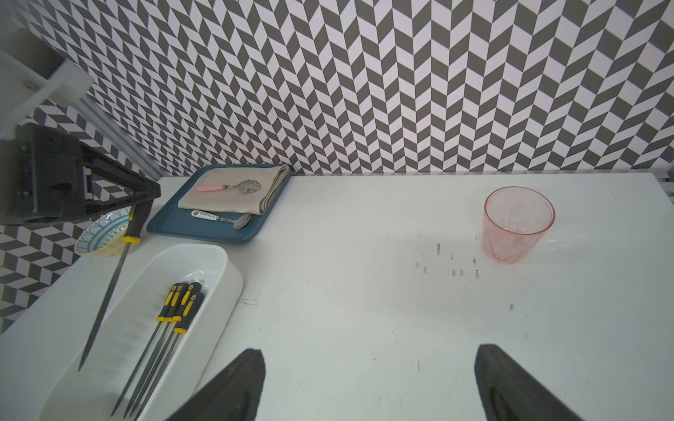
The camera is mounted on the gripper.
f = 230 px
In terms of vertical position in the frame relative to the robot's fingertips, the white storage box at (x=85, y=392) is further down.
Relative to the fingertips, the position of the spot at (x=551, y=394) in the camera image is lower.
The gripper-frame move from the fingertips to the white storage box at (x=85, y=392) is 0.352 m to the left, 0.237 m down and 0.116 m forward.
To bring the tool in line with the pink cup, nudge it right.
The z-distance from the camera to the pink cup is 0.320 m.
